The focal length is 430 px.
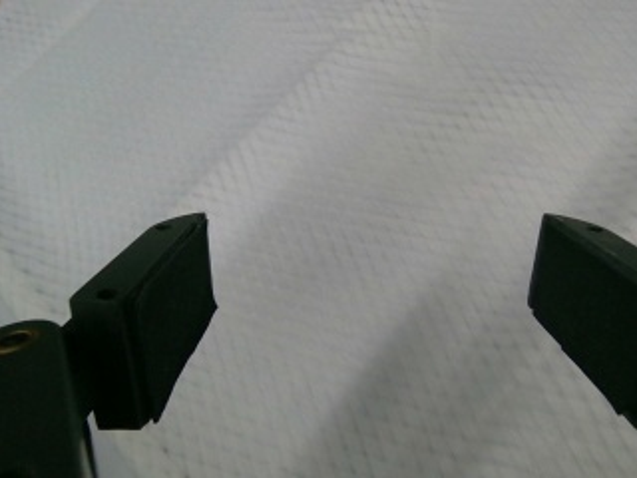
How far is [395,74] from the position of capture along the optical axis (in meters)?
0.211

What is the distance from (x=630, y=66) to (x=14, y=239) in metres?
0.312

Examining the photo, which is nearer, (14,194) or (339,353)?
(339,353)

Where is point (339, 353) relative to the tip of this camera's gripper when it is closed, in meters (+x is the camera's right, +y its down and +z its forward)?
(-0.007, 0.044, 0.064)

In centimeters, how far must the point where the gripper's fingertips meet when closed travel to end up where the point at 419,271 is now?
7.4

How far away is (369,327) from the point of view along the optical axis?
17.6cm

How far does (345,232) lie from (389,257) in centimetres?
2.3

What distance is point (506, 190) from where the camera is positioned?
18.3 centimetres

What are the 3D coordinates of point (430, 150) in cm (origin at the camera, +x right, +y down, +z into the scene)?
(5.2, -4.0, 19.5)

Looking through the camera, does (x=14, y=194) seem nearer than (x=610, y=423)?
No

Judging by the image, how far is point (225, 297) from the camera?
19.3cm

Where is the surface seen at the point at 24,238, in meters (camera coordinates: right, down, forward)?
(-0.150, -0.001, 0.228)

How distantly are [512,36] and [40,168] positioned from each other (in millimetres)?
255

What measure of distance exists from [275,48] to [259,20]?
0.023 meters

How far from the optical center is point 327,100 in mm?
214

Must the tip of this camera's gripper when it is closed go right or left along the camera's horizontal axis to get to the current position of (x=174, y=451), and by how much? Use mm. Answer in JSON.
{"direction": "left", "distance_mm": 74}

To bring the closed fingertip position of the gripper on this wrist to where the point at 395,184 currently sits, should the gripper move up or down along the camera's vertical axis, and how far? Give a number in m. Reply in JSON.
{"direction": "up", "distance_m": 0.027}

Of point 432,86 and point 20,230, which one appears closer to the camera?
point 432,86

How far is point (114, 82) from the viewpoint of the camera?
25.1 cm

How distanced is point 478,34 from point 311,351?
170mm

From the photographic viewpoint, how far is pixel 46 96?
0.259 metres

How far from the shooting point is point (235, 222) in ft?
0.670

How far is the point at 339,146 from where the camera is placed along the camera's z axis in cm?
20.5

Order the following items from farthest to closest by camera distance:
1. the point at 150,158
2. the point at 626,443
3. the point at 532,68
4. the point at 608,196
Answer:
the point at 150,158 > the point at 532,68 > the point at 608,196 > the point at 626,443

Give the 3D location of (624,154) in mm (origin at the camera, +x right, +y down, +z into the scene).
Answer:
(131, -36, 177)

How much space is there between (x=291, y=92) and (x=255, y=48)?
0.121 feet

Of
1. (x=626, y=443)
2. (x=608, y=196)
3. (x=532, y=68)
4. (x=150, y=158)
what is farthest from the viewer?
(x=150, y=158)
